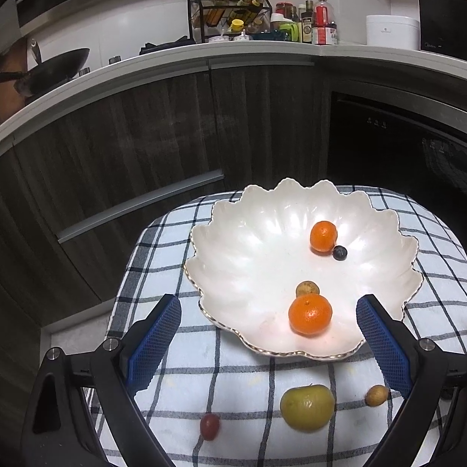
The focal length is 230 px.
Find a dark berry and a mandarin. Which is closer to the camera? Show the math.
Dark berry: at (339, 252), depth ≈ 31.9 cm
Mandarin: at (310, 312), depth ≈ 22.3 cm
Compare the depths: 22.3 < 31.9
Answer: mandarin
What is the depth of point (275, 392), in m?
0.20
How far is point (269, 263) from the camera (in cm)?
32.7
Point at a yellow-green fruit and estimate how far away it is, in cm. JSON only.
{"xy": [308, 408], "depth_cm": 14.8}
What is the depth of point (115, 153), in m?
0.50
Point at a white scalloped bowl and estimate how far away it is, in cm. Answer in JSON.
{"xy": [249, 264], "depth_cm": 32.6}
